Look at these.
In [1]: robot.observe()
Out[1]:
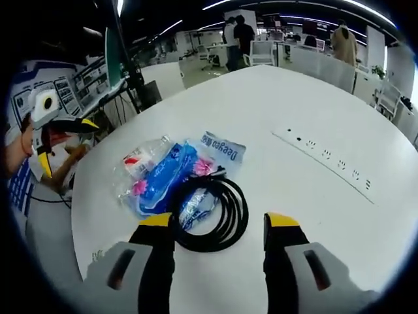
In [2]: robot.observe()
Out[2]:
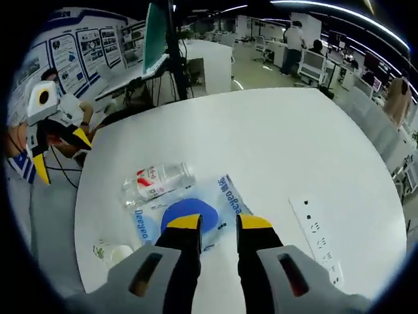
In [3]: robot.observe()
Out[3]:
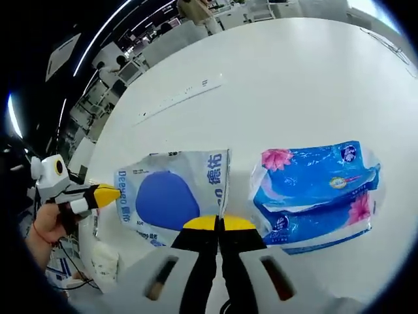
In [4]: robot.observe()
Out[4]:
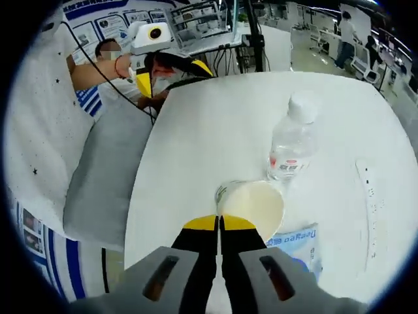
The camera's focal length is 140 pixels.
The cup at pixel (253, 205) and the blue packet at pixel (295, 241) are 0.147 m apart.
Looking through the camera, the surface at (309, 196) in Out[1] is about 0.173 m away.
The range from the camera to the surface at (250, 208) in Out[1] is 0.183 m.
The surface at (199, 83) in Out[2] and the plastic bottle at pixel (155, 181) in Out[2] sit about 2.100 m from each other.
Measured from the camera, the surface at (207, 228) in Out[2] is 0.213 m away.
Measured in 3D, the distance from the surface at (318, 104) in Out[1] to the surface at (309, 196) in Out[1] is 0.347 m.
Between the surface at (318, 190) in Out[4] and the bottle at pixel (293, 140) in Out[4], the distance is 0.164 m.
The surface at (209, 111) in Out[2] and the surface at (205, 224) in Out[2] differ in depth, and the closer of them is the surface at (205, 224) in Out[2].
